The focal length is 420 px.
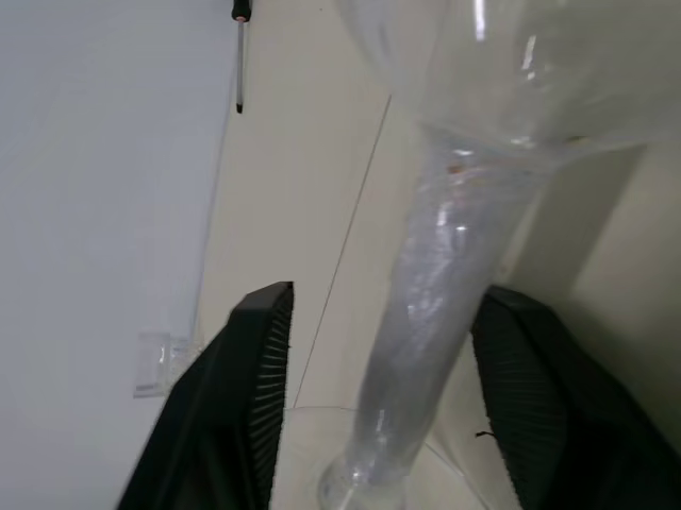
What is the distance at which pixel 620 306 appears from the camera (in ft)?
0.242

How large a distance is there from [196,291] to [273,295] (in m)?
0.578

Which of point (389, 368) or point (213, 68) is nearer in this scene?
point (389, 368)

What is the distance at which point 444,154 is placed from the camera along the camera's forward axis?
0.080m

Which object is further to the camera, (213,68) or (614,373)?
(213,68)

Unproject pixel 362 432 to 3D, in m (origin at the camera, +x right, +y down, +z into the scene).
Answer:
(0.007, 0.046, 0.106)

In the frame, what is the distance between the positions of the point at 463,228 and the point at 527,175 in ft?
0.047

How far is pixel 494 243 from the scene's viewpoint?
79 millimetres

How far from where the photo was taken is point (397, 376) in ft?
0.298

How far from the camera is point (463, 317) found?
0.275ft

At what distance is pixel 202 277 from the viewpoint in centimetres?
60.1

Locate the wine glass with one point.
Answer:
(425, 320)

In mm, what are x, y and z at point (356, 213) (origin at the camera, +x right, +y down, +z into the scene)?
(10, -18, 193)

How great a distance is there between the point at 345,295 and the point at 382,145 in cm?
7.1

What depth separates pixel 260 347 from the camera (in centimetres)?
6.7

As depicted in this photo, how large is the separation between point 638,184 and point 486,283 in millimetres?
31

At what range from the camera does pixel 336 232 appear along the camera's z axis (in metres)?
0.212
